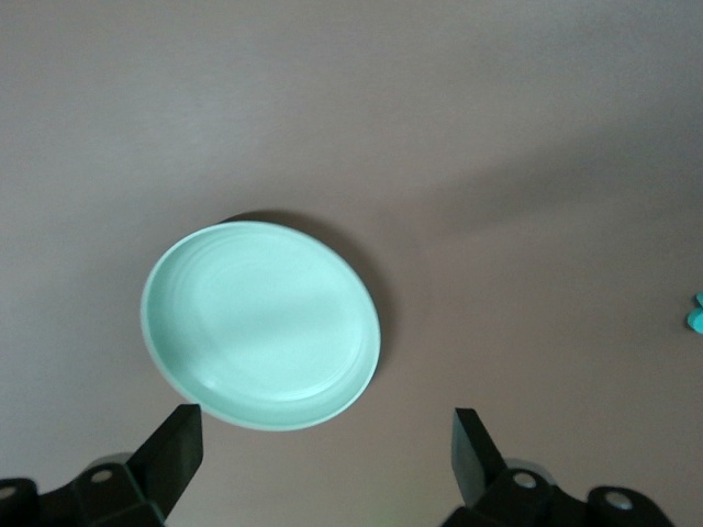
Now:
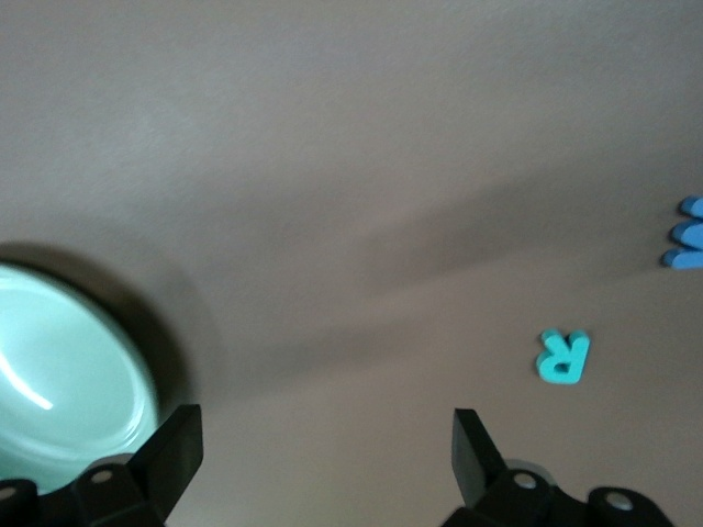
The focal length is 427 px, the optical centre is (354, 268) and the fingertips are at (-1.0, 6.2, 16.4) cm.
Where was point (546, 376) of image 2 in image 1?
[700, 330]
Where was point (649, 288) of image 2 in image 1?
out of view
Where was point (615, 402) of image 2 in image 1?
out of view
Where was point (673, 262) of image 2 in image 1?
out of view
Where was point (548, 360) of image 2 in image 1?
[700, 316]
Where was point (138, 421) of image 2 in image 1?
[350, 364]
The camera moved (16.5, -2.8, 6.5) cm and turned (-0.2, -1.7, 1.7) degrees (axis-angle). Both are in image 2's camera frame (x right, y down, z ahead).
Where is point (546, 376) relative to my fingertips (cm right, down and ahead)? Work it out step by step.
In image 1: (700, 330)
Lens distortion: small
Without the rotation = (700, 330) rotated by (0.2, 1.7, -1.7) degrees = (723, 319)
Parallax in x = 723 − 546 = 177 px
Pixels from centre = 723 − 354 = 369 px
Depth = (focal length × move right − pixels from centre × move ahead) ÷ parallax = (427 × 16.5 − 369 × 6.5) ÷ 177 = (7045.5 − 2398.5) ÷ 177 = 4647 ÷ 177 = 26.3 cm
Right of the camera = (x − centre x) × depth ÷ focal length = (546 − 354) × 26.3 ÷ 427 = 11.8 cm
Down from the camera = (y − centre y) × depth ÷ focal length = (376 − 268) × 26.3 ÷ 427 = 6.7 cm
From the fingertips = (right, down, depth) − fingertips = (11.8, 6.7, 26.3) − (-1.0, 6.2, 16.4) = (12.8, 0.5, 9.9) cm
Between the fingers? no
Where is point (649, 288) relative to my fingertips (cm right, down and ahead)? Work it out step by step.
In image 1: out of view, so can't triangulate
Depth ≈ 24.0 cm
Right of the camera ≈ 16.8 cm
Down from the camera ≈ 1.1 cm
From the fingertips = (right, down, depth) − fingertips = (16.8, 1.1, 24.0) − (-1.0, 6.2, 16.4) = (17.8, -5.1, 7.6) cm
Between the fingers? no
